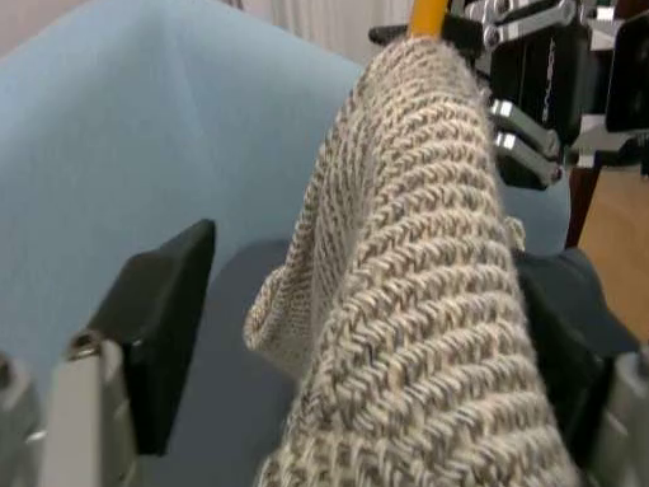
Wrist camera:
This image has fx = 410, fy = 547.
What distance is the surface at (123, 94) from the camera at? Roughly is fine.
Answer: 538 mm.
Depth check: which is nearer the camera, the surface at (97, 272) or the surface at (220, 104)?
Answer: The surface at (97, 272).
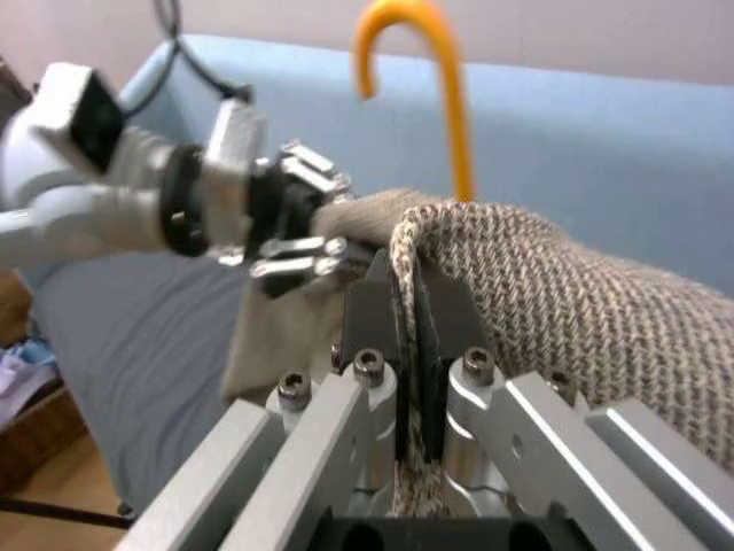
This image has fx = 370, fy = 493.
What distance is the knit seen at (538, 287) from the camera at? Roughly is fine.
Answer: 128 mm.
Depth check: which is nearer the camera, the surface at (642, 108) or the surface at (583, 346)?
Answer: The surface at (583, 346).
